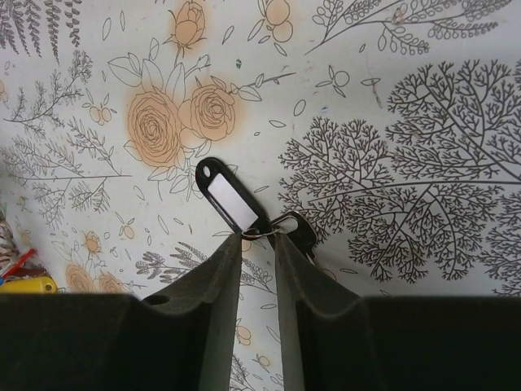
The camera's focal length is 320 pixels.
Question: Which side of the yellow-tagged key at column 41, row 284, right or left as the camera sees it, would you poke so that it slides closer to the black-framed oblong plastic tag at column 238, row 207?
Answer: Left.

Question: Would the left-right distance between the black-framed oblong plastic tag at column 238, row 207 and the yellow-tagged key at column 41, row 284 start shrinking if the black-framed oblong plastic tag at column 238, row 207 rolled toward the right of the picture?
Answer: No.

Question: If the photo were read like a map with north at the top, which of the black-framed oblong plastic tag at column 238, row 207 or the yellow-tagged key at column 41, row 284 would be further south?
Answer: The yellow-tagged key.

